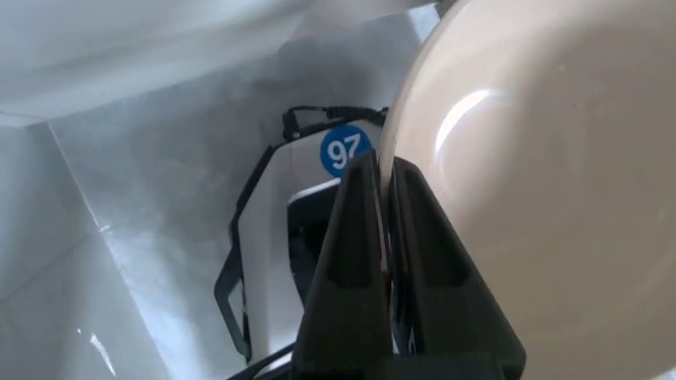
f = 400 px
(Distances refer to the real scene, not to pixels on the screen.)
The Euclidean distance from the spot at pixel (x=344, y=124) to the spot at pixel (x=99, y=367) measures 53 centimeters.
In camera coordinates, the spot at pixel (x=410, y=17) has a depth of 96 centimeters.
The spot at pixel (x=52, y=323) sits 52 centimeters from the camera.
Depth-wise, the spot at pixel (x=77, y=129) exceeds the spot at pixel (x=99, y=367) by 17 centimeters.
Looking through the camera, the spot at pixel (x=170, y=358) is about 87 centimeters away.
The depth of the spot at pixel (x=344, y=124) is 68 centimeters.
